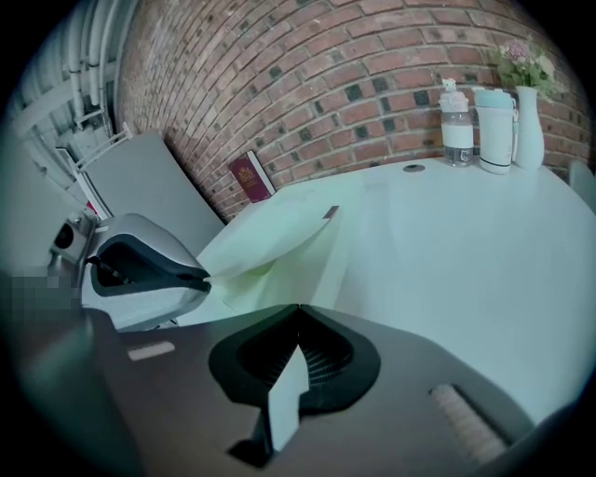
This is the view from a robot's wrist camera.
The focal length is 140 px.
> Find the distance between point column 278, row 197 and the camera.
55.0 centimetres
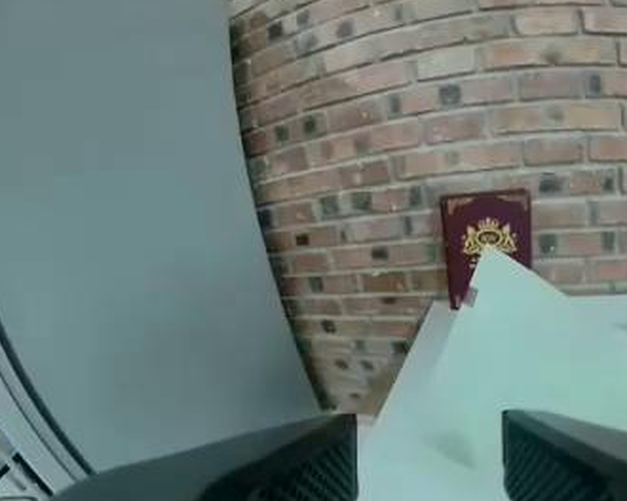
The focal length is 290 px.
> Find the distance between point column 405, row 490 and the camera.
21.8 centimetres
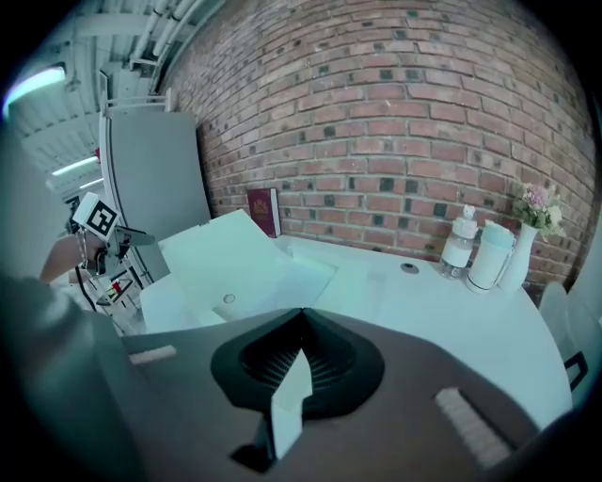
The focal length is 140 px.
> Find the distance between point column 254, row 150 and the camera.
55.9 centimetres
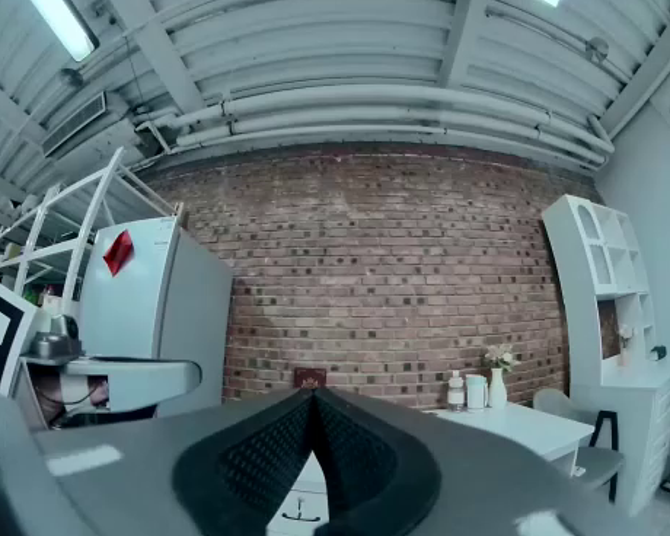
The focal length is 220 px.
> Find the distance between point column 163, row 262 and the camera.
63.3 centimetres
